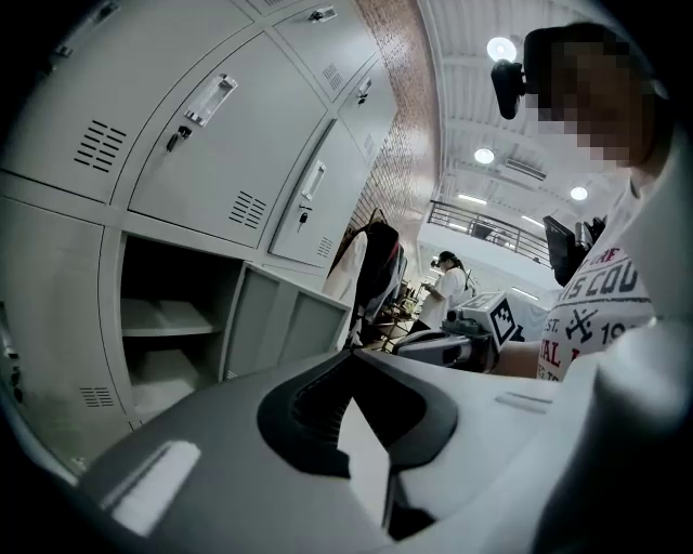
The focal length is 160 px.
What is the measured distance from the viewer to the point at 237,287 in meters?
0.334

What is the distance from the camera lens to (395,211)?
2.281 meters

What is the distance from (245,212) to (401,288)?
2.115m

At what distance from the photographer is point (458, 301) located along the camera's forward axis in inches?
53.57

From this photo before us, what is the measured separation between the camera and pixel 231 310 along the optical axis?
337 mm

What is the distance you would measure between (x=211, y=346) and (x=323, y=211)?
53.7 cm

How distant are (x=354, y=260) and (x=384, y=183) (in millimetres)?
1167

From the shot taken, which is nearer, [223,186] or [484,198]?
[223,186]

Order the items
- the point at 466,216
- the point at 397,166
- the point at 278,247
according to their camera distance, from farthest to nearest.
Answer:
the point at 466,216 → the point at 397,166 → the point at 278,247

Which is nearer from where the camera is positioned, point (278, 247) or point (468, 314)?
point (468, 314)

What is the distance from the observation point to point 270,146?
0.270 metres

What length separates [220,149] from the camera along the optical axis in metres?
0.199

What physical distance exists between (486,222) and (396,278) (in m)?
4.960

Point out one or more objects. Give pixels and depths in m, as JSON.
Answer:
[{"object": "open door", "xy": [287, 325], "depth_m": 0.334}]

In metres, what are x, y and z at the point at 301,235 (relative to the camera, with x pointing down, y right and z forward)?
(-0.112, -0.126, 0.437)

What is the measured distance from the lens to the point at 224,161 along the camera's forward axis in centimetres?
21.5

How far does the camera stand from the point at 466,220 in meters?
4.255

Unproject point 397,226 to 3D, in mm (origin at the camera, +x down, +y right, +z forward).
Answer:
(-823, 854, 2620)
